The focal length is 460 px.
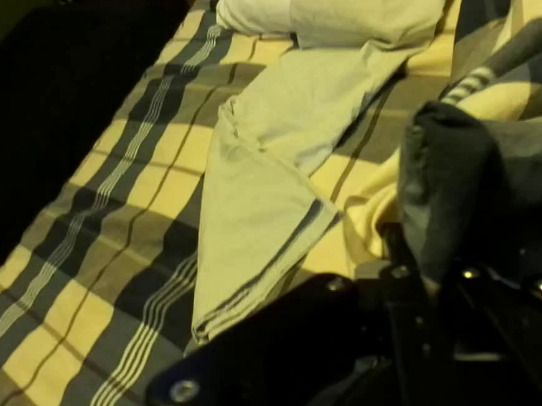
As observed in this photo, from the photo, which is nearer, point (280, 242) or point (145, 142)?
point (280, 242)

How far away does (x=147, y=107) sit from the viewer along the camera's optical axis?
0.997 m

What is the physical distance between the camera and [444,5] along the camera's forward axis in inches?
25.82

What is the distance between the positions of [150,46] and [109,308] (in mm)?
1045

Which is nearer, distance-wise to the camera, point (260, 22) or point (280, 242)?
point (280, 242)

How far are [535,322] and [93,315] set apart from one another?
28.84 inches

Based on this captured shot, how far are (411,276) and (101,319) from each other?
67.7cm

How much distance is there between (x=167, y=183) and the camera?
2.648 feet

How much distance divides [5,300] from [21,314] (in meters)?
0.081

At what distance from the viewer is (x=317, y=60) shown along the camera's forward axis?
755 millimetres

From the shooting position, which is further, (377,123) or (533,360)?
(377,123)

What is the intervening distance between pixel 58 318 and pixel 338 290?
76.9 cm

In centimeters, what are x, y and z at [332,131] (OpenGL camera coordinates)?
(8.9, 10.3, -65.0)

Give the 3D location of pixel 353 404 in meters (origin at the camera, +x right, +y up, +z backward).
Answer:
(0.015, -0.037, -0.083)

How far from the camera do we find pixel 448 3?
657mm

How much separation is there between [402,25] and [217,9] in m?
0.489

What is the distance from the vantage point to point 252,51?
883 millimetres

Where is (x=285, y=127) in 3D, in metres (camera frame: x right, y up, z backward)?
(0.024, 0.118, -0.712)

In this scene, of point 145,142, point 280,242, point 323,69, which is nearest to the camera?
point 280,242

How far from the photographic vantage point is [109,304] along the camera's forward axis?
72.5 cm

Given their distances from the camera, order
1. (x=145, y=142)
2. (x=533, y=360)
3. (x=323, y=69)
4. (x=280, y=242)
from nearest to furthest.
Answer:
(x=533, y=360), (x=280, y=242), (x=323, y=69), (x=145, y=142)

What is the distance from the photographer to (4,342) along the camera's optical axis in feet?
2.720

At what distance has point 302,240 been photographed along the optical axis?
1.879 ft
